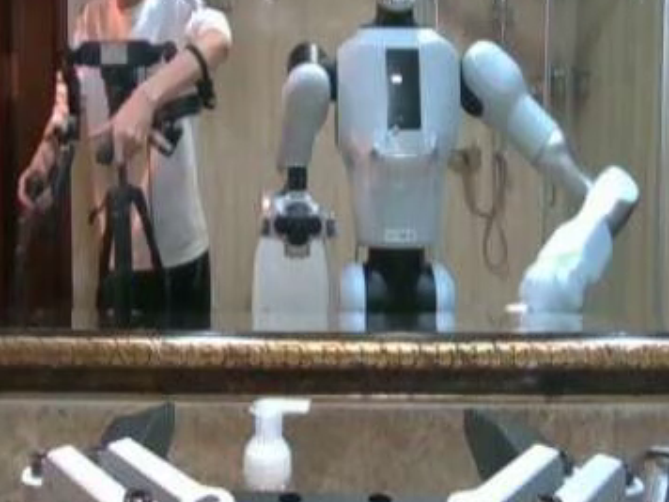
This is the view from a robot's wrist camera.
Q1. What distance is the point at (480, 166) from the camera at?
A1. 3.166 m

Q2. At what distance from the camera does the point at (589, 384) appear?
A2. 0.675 m

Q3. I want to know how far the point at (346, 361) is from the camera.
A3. 0.643 m

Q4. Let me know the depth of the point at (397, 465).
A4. 0.667 m

